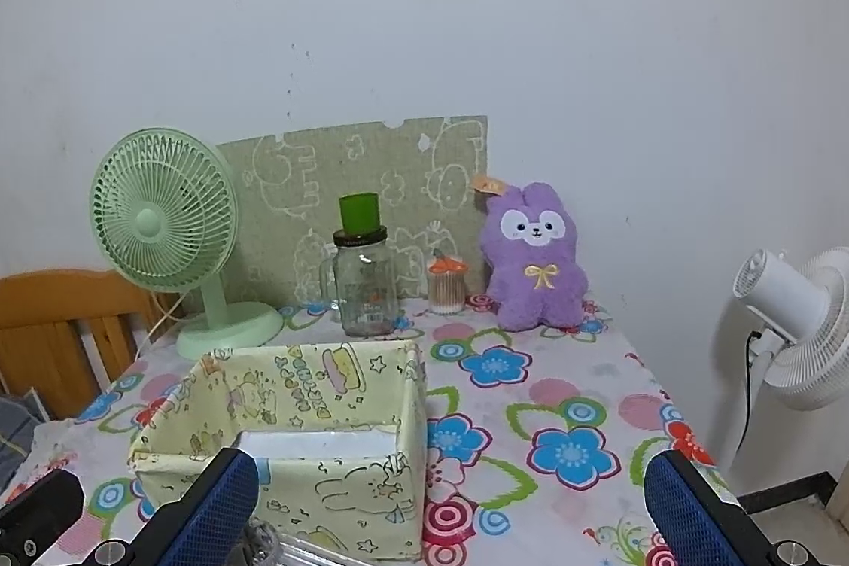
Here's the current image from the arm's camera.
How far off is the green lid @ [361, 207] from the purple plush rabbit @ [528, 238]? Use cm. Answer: About 22.5 cm
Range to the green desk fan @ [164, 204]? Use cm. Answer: About 45.4 cm
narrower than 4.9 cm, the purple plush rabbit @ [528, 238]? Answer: No
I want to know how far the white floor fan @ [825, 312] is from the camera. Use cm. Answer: About 55.8 cm
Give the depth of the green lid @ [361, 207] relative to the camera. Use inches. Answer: About 22.3 in
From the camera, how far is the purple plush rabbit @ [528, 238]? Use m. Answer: About 0.613 m
